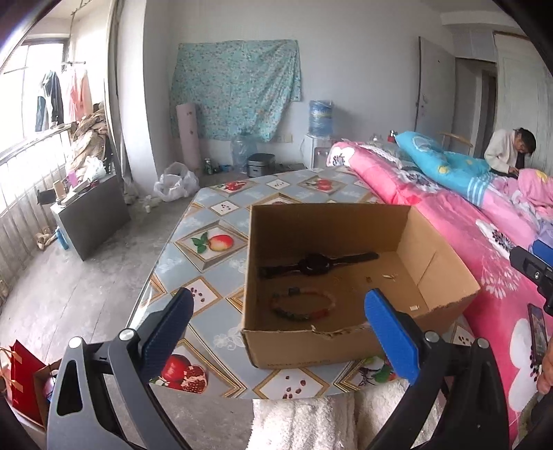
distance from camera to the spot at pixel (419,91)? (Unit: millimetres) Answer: 1705 mm, roughly.
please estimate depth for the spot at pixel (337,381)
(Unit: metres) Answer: The depth is 0.210 m.
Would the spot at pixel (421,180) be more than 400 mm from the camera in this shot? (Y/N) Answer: Y
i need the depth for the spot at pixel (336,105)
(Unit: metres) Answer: About 1.896 m from the camera.
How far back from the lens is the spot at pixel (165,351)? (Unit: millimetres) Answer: That's 70 mm.
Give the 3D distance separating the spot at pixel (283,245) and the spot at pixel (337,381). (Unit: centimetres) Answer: 24.1 cm
